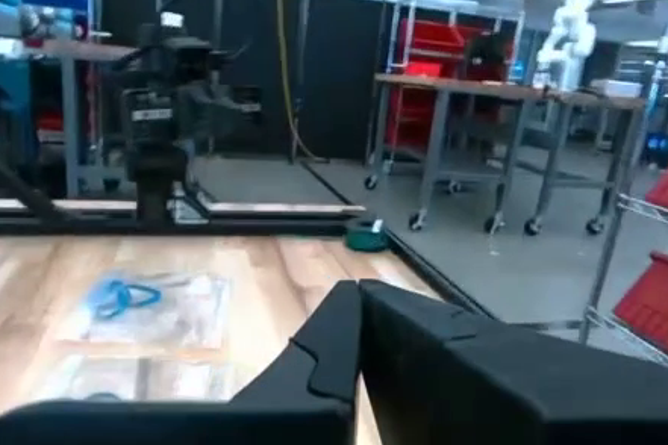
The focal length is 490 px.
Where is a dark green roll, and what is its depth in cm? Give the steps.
Position in the image: (368, 239)
Opposite edges: (346, 235), (387, 235)
Size in the image = 387 − 346 = 41 px
Actual size ≈ 6.3 cm
Distance from the camera = focal length × actual size ÷ size in the image = 490 × 6.3 ÷ 41 = 75.3 cm
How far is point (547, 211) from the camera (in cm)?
368.5
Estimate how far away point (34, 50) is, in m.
2.547
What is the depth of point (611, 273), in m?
2.769
